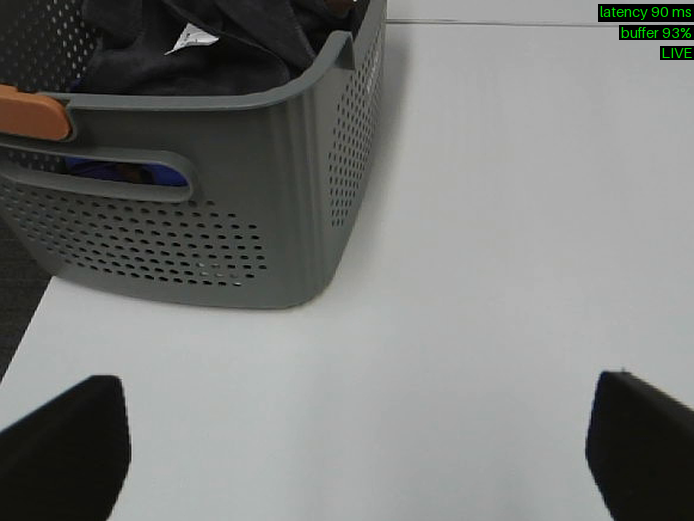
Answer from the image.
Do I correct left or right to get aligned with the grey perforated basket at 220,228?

Left

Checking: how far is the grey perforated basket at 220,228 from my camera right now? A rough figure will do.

354 mm

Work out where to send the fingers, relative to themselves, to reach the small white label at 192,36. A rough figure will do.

122 mm left, 72 mm up, 384 mm forward

